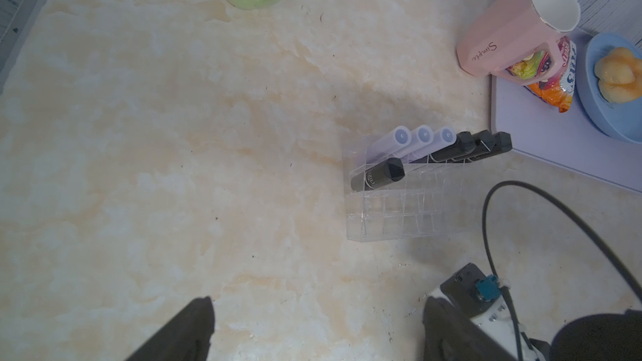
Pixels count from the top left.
From the end effector fingertips to the pink mug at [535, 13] it is 361 mm.
